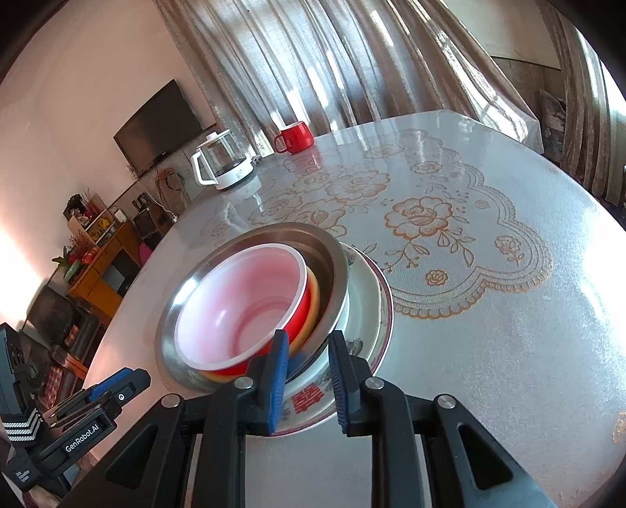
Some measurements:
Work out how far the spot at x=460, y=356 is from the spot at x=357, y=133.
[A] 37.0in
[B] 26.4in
B

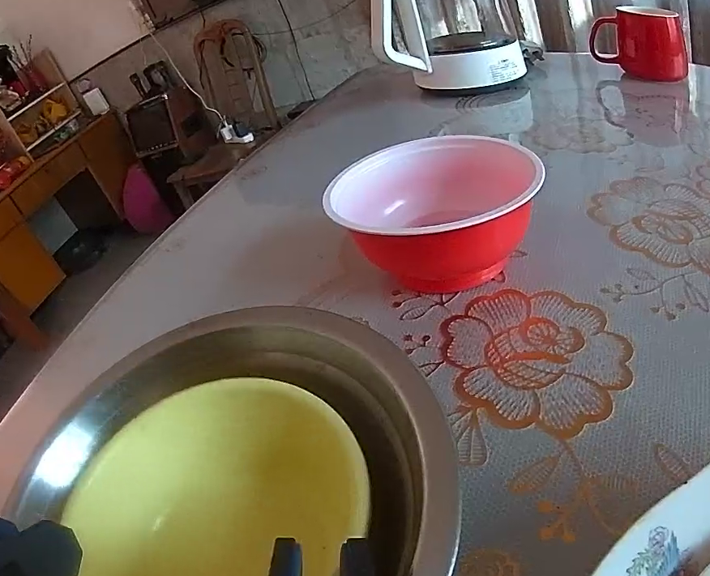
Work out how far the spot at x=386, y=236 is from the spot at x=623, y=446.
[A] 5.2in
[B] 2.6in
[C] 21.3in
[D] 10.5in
A

